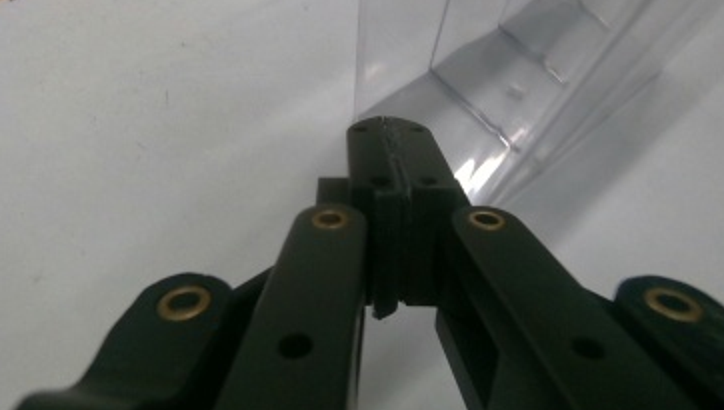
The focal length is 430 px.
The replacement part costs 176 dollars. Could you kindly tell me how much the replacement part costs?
The replacement part costs 176 dollars.
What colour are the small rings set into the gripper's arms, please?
The small rings are a brassy gold colour.
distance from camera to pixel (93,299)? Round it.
13 centimeters
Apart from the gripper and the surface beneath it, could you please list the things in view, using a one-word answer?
Container
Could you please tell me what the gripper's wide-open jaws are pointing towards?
The gripper's jaws are actually closed together, not wide open.
